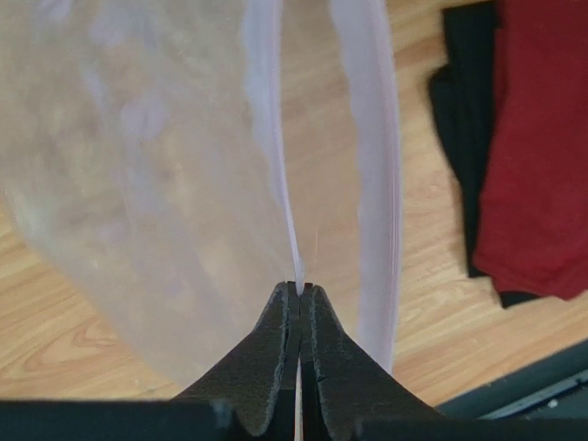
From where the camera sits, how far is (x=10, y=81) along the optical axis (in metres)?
0.400

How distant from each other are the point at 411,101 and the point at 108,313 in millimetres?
279

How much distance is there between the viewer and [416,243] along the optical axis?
1.434 feet

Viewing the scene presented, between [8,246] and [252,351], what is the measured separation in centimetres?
38.2

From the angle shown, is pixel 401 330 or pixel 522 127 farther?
pixel 401 330

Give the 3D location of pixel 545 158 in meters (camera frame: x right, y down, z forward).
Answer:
(0.180, -0.044, 0.398)

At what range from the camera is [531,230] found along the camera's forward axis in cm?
40.6

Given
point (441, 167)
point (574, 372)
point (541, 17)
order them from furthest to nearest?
point (574, 372) → point (441, 167) → point (541, 17)

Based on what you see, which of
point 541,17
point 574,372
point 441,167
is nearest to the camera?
point 541,17

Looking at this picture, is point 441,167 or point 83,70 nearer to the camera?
point 83,70

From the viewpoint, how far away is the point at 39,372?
432 mm

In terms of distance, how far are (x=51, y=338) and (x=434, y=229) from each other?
0.304m

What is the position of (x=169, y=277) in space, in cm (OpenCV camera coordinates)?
(-9.0, 4.2, 41.2)

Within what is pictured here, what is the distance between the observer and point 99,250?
414 mm

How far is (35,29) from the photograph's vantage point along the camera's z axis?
394mm

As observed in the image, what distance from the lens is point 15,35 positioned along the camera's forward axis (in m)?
0.396

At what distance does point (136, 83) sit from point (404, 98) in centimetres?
19.2

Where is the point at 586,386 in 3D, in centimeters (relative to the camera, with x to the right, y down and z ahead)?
(24.5, 13.9, 46.4)

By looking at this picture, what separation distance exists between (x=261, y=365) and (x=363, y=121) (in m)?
0.349

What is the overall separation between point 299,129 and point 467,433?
1.280 ft

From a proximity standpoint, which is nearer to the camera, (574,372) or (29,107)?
(29,107)

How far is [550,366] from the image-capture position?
0.462m

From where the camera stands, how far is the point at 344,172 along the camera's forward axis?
422 mm
